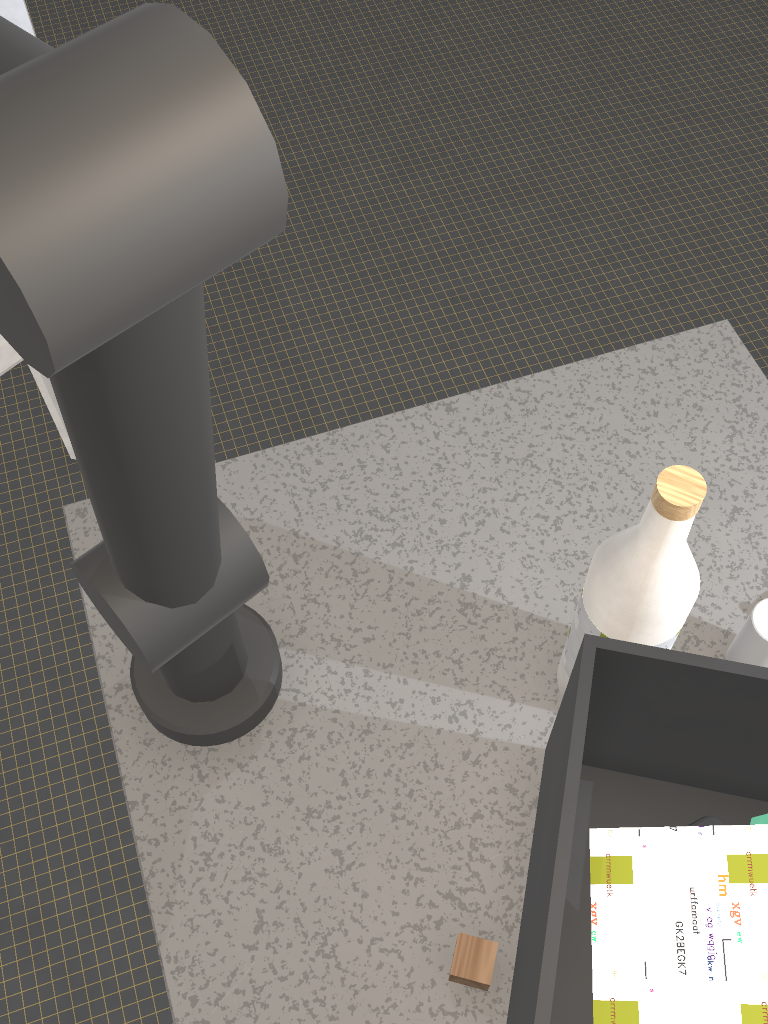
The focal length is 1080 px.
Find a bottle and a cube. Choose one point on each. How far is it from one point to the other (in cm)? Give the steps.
Bottle: at (642, 574), depth ≈ 71.1 cm
Cube: at (473, 961), depth ≈ 76.9 cm
Gap in the image plane ≈ 29.8 cm
Depth gap = 76.9 - 71.1 = 5.8 cm
Straight-line distance = sqrt(gap in the image plane^2 + depth gap^2) = sqrt(29.8^2 + 5.8^2) = 30.4 cm
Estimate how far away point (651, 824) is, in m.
0.844
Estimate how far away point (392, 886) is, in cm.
82.5
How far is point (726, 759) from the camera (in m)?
0.797
